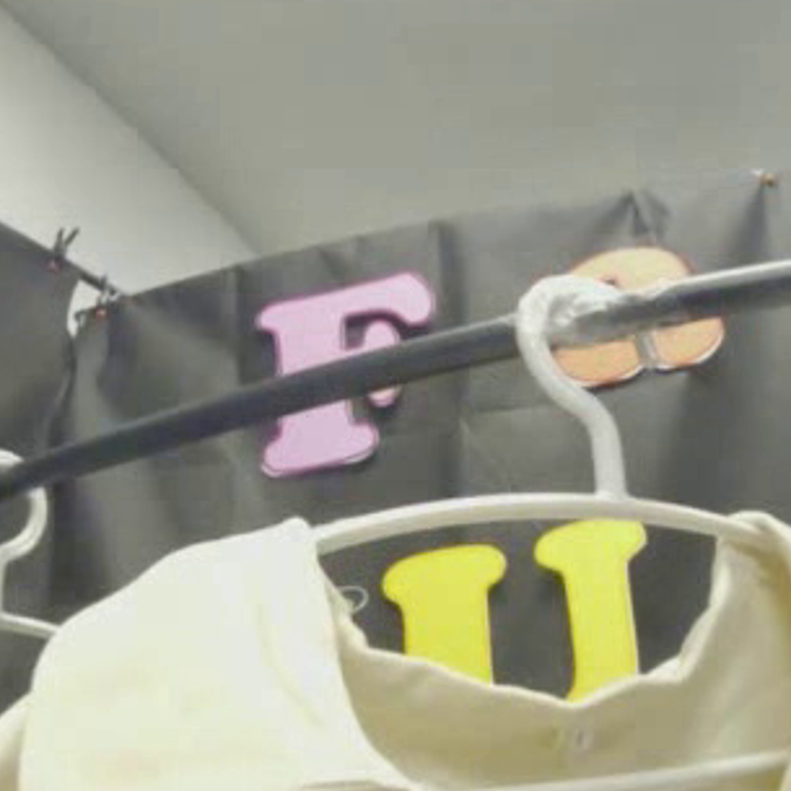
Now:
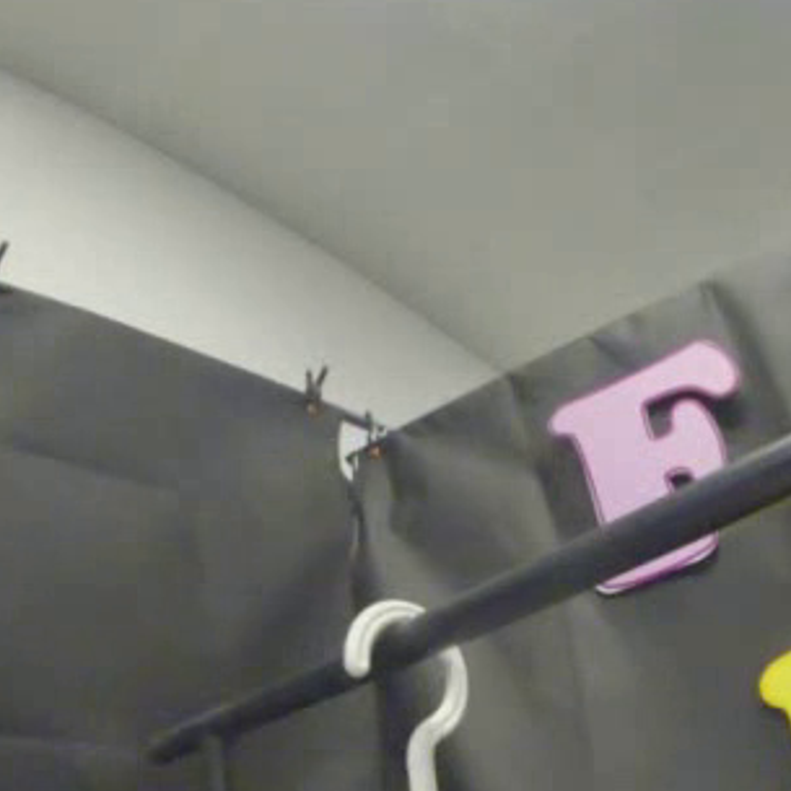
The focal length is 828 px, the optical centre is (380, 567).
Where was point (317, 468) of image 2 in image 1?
[45, 320]
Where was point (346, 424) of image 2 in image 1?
[82, 283]
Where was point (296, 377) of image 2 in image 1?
[47, 235]
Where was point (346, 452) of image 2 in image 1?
[75, 309]
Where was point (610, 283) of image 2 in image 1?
[372, 204]
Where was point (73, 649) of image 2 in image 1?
out of view
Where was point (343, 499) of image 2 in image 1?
[61, 351]
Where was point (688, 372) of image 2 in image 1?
[390, 297]
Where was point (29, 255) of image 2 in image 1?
out of view
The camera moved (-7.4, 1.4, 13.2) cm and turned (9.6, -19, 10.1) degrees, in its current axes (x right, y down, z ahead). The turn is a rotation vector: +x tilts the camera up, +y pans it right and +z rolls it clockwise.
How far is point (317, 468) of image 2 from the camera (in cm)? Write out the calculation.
Match in image 1: (45, 320)
Lens distortion: too large to triangulate
Depth ≈ 142.7 cm
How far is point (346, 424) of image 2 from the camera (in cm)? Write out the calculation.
Match in image 1: (82, 283)
Lens distortion: too large to triangulate
Depth ≈ 158.1 cm
